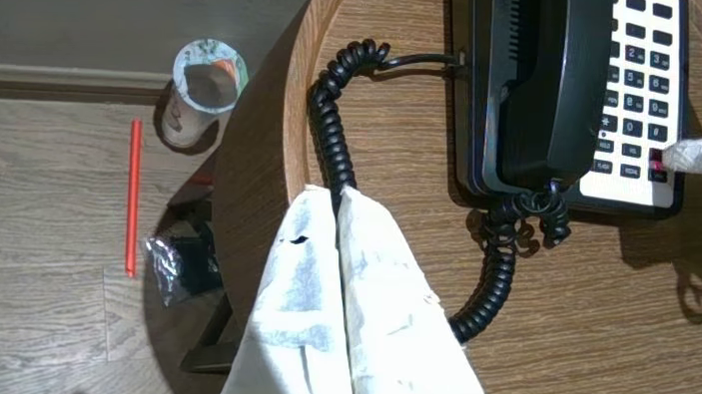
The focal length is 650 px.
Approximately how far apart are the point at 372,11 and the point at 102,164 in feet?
2.004

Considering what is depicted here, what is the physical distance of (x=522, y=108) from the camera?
14.19 inches

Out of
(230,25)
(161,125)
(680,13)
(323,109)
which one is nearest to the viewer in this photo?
(323,109)

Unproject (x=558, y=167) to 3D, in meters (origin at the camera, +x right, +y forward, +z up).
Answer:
(0.106, 0.351, 0.015)

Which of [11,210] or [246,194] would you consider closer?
[246,194]

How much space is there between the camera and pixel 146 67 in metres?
0.852

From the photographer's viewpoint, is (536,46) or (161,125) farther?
(161,125)

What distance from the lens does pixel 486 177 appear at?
1.199 ft

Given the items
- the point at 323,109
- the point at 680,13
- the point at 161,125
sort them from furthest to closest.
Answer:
the point at 161,125 > the point at 680,13 > the point at 323,109

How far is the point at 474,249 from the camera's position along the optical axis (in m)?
0.389

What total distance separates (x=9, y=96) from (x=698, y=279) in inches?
32.42

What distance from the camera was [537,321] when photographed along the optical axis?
398mm

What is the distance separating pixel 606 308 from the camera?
42.4cm

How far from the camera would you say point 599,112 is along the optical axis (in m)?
0.357

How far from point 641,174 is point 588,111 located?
0.084m

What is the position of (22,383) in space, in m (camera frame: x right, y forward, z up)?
(-0.421, 0.763, -0.239)

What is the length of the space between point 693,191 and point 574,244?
11.7 cm

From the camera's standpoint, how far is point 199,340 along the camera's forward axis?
2.881 ft

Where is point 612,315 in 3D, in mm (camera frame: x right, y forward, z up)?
(164, 425, -76)

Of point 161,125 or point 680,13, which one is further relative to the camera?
point 161,125

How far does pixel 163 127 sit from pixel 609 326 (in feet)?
2.290

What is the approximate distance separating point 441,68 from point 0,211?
0.664 metres

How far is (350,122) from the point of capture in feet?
1.215
